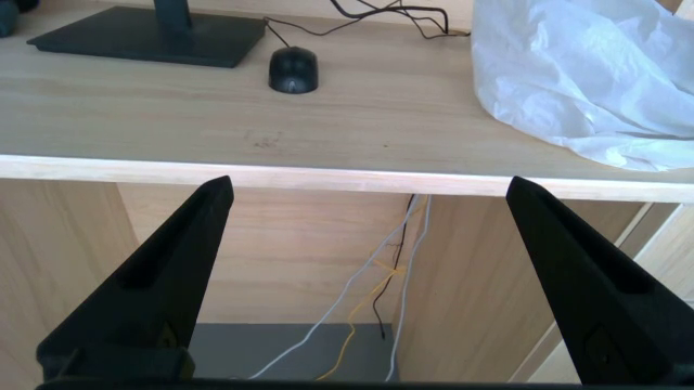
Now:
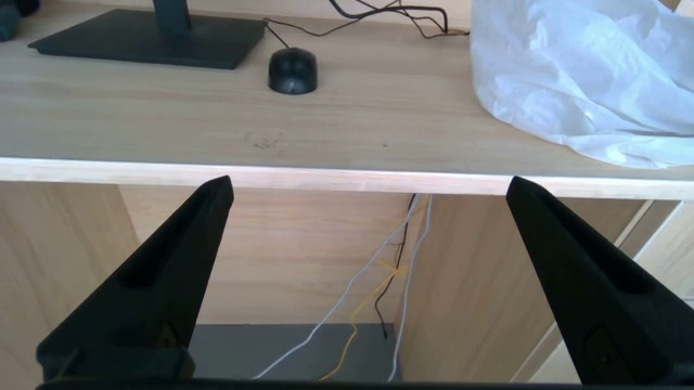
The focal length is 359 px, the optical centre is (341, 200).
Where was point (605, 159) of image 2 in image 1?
[605, 161]
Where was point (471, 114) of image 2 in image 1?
[471, 115]
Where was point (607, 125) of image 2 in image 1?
[608, 127]
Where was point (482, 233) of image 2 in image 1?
[480, 234]
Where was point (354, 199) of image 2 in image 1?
[352, 199]
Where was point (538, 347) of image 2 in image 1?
[537, 347]
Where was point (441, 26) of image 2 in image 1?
[442, 27]
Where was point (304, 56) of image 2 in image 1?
[304, 56]
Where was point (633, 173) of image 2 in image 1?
[633, 176]
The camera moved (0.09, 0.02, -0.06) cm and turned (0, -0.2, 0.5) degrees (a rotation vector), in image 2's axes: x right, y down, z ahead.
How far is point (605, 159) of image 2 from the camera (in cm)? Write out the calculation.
In image 1: (605, 161)
Lens distortion: small
Without the rotation = (605, 161) rotated by (0, 0.2, -0.5) degrees = (607, 159)
Parallax in x = 607 - 605 = 2 px, too small to triangulate
Depth ≈ 28.0 cm
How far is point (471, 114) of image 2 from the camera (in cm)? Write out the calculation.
In image 1: (471, 115)
Lens distortion: small
Without the rotation = (471, 115) rotated by (0, 0.2, -0.5) degrees = (472, 114)
Parallax in x = 472 - 471 = 1 px, too small to triangulate
Depth ≈ 35.0 cm
